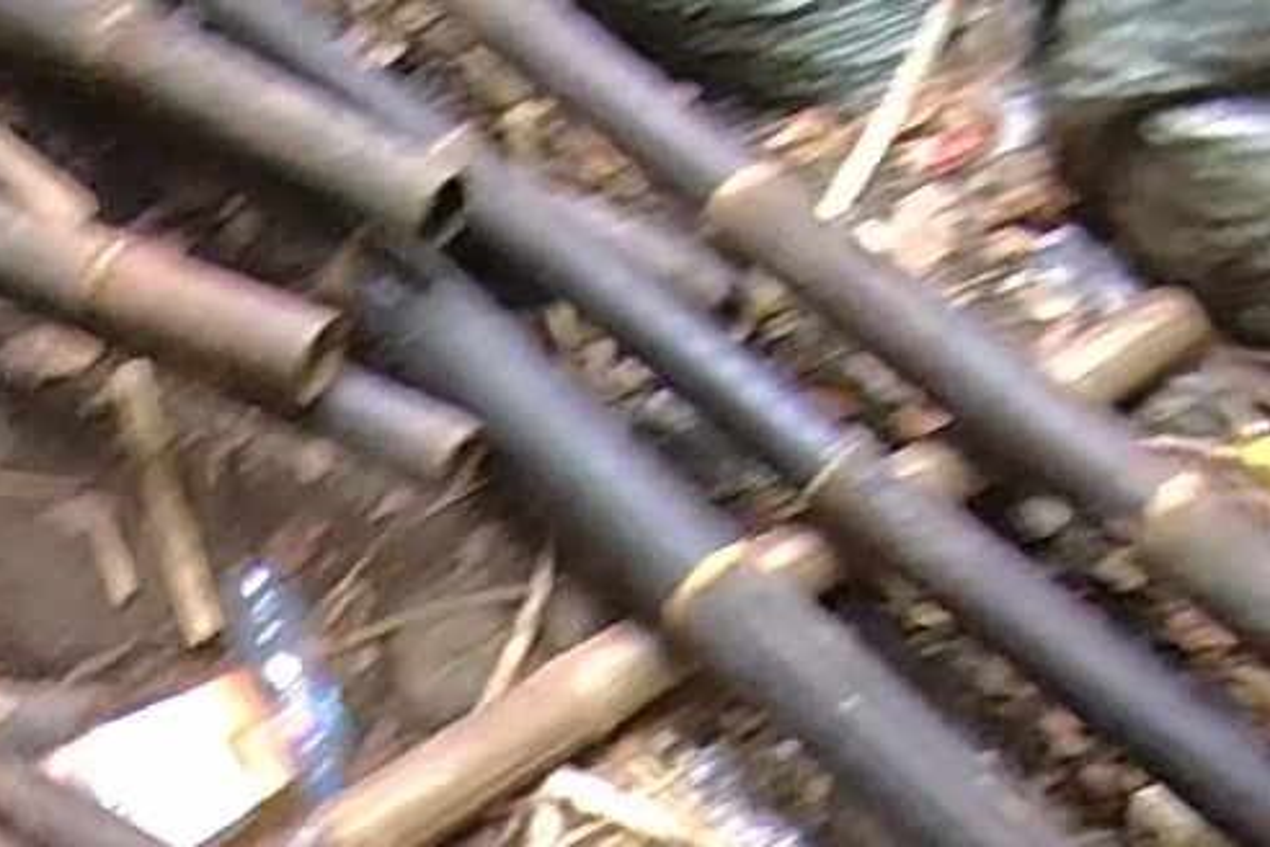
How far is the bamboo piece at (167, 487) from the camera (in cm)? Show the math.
Edges: (122, 362), (205, 644)
True size: about 28.5 cm
Size in the image = sqrt((205 - 122)^2 + (644 - 362)^2) = 294 px
Focal length: about 1490 px
Depth = focal length * true size / size in the image = 1490 * 28.5 / 294 = 144.4 cm
